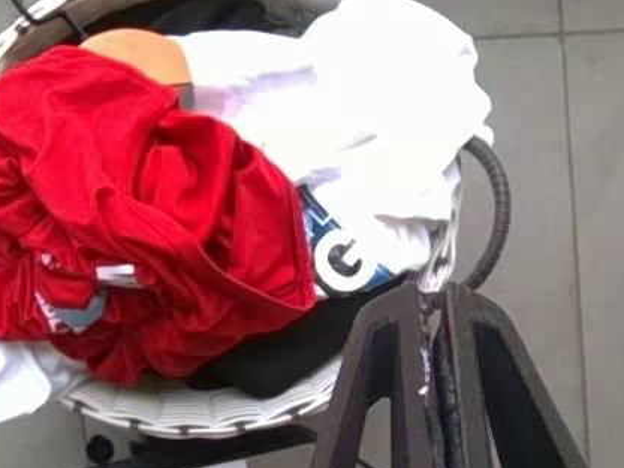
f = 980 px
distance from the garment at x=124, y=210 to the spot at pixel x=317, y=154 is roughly 18.7 centimeters
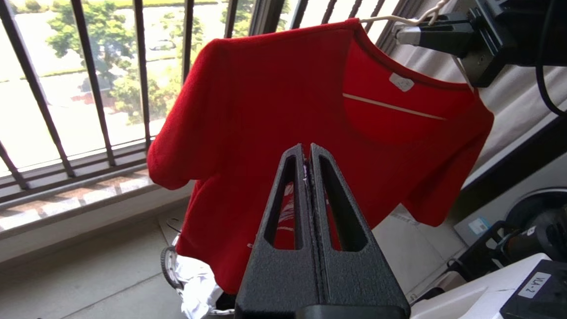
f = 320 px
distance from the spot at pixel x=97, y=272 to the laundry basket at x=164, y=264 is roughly 43.7 centimeters
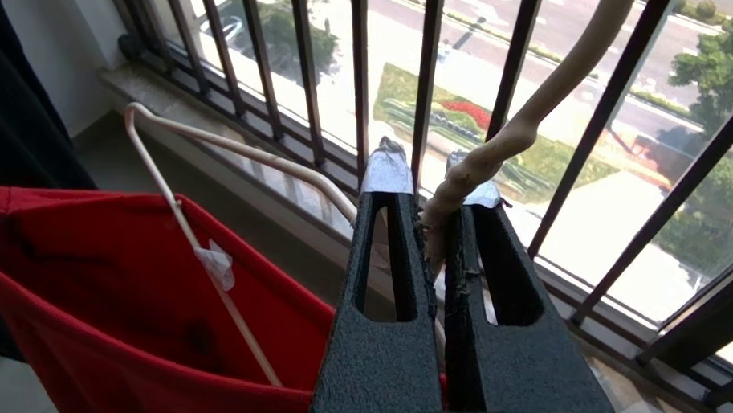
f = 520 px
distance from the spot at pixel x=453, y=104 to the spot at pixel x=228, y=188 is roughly 88.3 centimeters
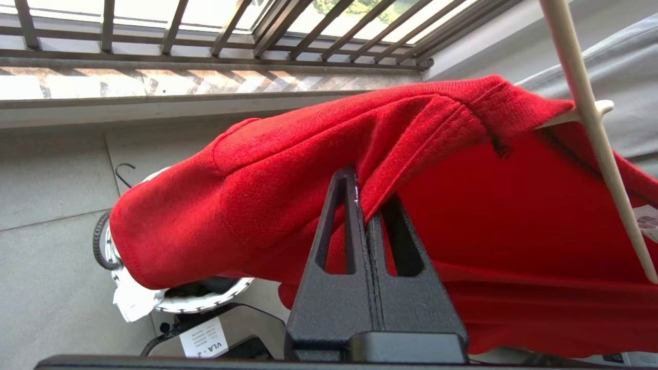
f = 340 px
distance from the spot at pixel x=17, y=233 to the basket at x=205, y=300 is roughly 56.2 centimeters
